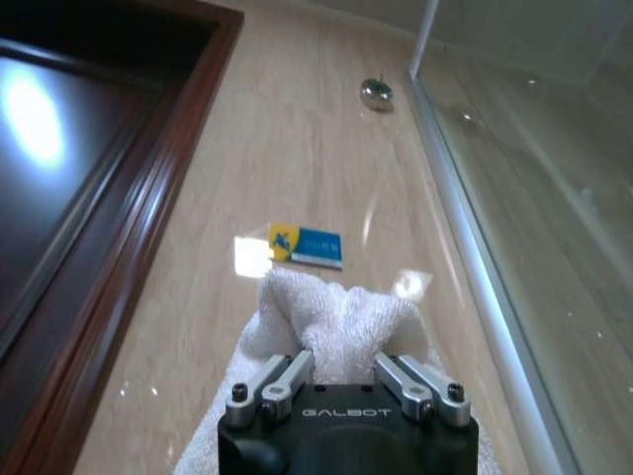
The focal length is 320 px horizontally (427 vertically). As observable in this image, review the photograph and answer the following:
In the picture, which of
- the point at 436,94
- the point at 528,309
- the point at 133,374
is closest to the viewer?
the point at 133,374

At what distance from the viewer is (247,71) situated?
0.80m

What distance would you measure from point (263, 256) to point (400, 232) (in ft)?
0.82

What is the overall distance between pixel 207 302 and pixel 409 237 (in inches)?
13.86

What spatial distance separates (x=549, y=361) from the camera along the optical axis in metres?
0.42

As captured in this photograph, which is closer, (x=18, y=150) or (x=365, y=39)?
(x=18, y=150)

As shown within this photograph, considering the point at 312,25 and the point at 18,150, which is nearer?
the point at 18,150

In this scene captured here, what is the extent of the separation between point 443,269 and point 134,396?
1.531 feet

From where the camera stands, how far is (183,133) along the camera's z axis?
0.60 meters

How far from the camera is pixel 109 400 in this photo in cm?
34.0

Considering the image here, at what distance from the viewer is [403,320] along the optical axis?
19.1cm

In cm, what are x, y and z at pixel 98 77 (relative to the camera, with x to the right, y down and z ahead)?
(-56.3, -31.2, 81.8)

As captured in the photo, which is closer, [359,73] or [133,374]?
[133,374]

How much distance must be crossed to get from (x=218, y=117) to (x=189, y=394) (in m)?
0.45

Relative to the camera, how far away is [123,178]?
638 mm

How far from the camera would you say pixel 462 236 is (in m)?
0.58

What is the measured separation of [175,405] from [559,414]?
1.499ft

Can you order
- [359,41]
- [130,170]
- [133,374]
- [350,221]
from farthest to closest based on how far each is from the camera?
[359,41], [130,170], [350,221], [133,374]

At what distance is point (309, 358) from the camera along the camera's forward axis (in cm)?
16.7

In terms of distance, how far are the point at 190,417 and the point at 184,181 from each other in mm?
309

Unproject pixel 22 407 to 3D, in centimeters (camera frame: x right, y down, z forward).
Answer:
(-36.7, 15.5, 39.6)

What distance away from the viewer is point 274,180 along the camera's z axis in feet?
1.95

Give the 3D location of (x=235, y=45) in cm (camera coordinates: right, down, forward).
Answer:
(-22.6, -40.0, 87.5)
